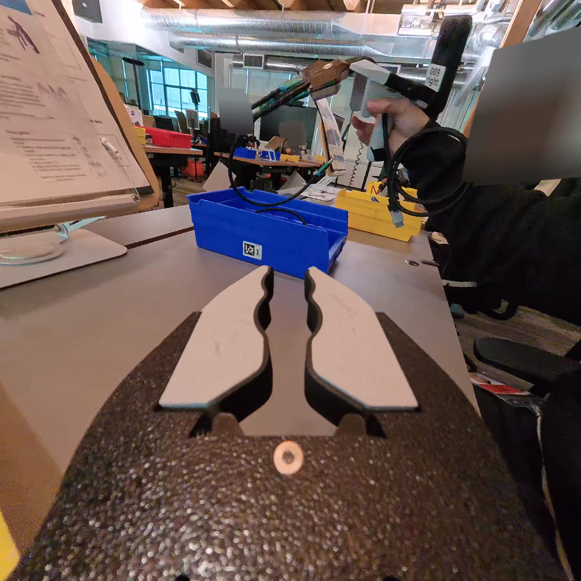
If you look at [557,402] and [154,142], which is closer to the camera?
[557,402]

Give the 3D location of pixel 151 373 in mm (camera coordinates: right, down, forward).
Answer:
(-40, 24, 70)

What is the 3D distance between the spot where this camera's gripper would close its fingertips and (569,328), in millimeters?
3041

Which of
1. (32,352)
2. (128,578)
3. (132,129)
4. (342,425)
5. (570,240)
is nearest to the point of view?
(128,578)

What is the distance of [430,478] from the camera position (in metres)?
0.046

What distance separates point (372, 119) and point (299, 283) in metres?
0.319

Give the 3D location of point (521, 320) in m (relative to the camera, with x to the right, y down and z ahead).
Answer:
(1.930, 0.247, 2.039)

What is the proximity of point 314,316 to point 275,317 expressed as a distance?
9.85 inches

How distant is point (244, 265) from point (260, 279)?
375 millimetres

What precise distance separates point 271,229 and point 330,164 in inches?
35.56

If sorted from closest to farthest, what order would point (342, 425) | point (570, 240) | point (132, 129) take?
point (342, 425) < point (570, 240) < point (132, 129)

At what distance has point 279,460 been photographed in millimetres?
50

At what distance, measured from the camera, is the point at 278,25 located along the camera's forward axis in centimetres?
470.6

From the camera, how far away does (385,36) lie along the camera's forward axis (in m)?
4.219

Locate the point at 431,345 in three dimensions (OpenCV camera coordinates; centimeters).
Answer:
(20.1, 7.8, 34.8)

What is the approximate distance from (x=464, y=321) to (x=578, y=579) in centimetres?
199.3

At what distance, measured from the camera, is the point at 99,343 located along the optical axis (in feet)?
0.860

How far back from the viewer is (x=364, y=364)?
2.87 inches

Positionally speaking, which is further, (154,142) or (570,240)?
(154,142)

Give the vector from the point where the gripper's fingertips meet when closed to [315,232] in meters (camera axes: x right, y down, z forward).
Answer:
(0.041, -0.084, 0.255)

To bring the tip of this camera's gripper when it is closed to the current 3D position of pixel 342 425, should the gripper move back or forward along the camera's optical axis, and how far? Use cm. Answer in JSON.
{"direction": "back", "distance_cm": 8.5}

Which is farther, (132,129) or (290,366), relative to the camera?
(132,129)

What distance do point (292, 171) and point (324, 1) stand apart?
11.085 feet

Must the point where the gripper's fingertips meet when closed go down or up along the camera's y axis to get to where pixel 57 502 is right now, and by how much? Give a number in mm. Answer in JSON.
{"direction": "down", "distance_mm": 51}

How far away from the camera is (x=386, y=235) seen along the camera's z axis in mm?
834

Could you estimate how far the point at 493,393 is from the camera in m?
0.369

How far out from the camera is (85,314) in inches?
11.71
